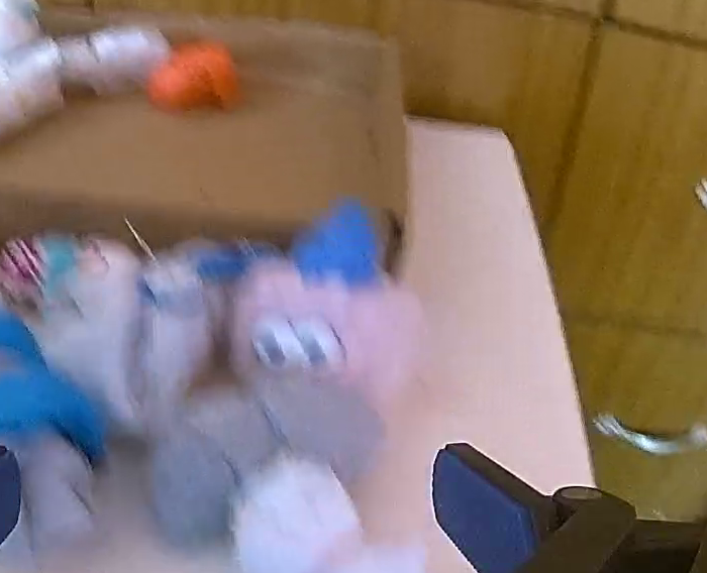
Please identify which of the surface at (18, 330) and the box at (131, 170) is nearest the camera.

The surface at (18, 330) is in front.

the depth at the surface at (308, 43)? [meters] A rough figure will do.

It's about 0.45 meters away.

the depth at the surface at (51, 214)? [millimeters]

Estimated at 285 millimeters.

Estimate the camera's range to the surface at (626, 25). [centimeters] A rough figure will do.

It's about 43 centimeters away.

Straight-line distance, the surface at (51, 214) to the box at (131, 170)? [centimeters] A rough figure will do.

Best guess: 10 centimeters.

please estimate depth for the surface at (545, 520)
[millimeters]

Estimated at 91 millimeters.

